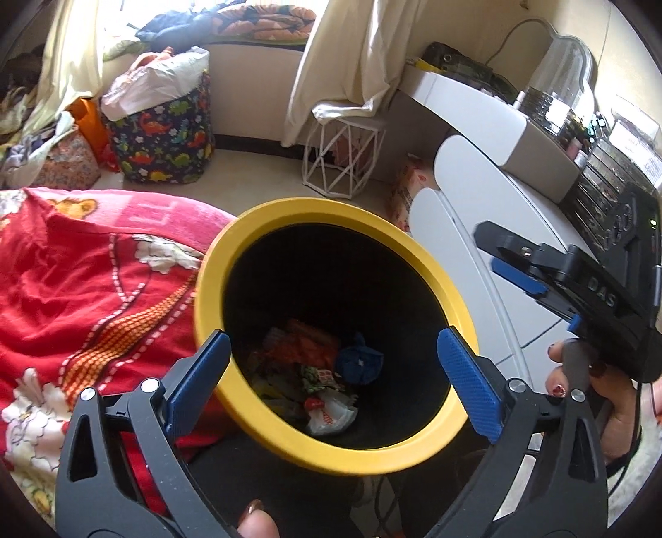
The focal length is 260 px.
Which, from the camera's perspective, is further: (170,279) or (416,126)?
(416,126)

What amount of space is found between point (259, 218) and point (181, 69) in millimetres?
1003

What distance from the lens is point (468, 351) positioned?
0.087 meters

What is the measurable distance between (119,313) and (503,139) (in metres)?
0.710

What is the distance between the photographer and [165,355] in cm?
16.7

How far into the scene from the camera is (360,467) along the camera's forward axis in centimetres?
11.7

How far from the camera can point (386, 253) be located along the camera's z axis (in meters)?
0.315

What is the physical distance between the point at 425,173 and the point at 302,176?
645mm

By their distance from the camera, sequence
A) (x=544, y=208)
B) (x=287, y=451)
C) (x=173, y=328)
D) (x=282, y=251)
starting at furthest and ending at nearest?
(x=544, y=208), (x=282, y=251), (x=173, y=328), (x=287, y=451)

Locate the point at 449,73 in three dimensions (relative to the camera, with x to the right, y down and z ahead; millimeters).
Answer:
(547, -876, 832)

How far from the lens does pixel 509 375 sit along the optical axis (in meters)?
0.364

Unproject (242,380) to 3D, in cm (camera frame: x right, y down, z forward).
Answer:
(-5.2, 6.9, 13.4)

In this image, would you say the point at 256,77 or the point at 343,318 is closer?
the point at 343,318

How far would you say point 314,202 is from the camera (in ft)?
0.915

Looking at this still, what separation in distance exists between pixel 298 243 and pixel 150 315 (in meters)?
0.173

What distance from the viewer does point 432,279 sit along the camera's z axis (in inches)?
11.49

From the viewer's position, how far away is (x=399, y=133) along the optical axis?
47.67 inches

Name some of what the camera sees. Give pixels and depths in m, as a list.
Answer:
- blue wad (357, 360): 0.353 m
- bin (343, 459): 0.118 m
- white wrapper (331, 418): 0.277 m
